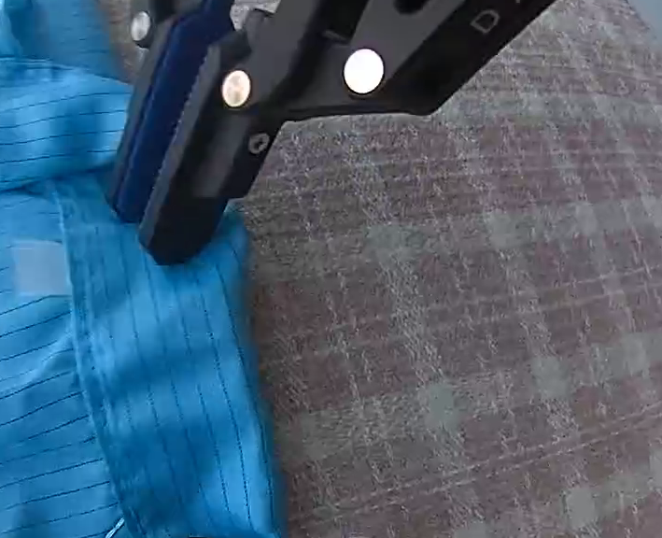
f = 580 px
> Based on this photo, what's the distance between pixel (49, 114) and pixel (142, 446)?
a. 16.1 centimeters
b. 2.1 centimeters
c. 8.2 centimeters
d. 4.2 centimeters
c
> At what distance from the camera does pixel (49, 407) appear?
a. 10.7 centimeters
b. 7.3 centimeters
a
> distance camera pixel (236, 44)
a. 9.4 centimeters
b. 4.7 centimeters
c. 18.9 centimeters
a
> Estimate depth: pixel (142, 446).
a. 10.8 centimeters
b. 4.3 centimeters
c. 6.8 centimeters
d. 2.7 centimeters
a
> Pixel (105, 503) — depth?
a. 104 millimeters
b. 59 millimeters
a
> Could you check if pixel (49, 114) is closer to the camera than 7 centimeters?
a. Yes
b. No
b
